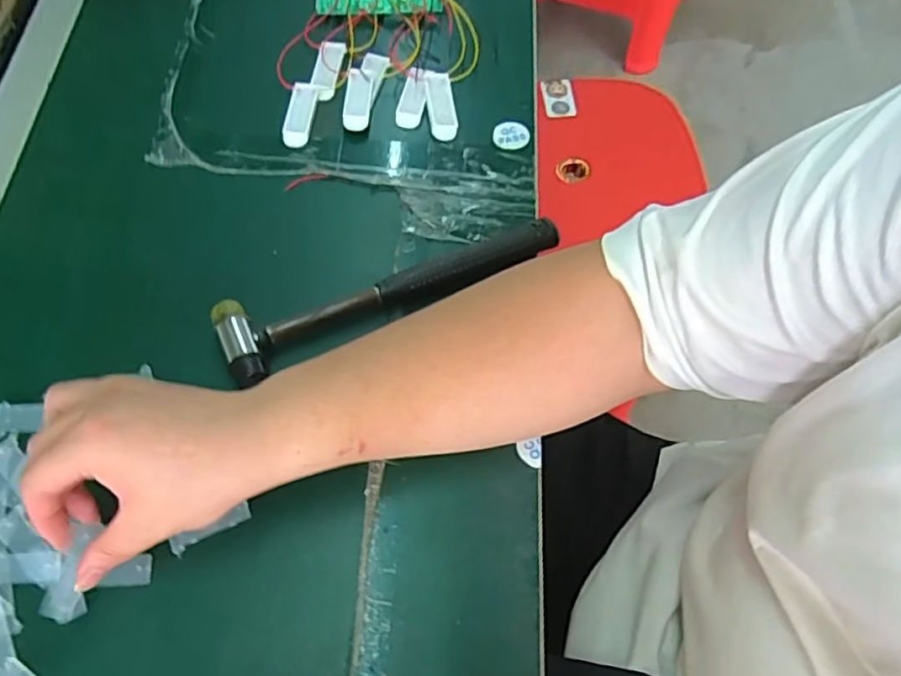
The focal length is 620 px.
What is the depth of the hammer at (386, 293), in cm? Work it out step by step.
Opposite edges: (228, 373), (553, 223)
Physical size parallel to the image plane ~ 23.9 cm
Size in the image = sqrt((553 - 228)**2 + (373 - 223)**2) = 358 px
Depth = focal length * physical size / size in the image = 620 * 23.9 / 358 = 41.4 cm
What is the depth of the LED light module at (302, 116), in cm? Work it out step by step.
Opposite edges: (308, 83), (291, 149)
Physical size parallel to the image plane ~ 5.3 cm
Size in the image = sqrt((308 - 291)**2 + (149 - 83)**2) = 68 px
Depth = focal length * physical size / size in the image = 620 * 5.3 / 68 = 48.3 cm
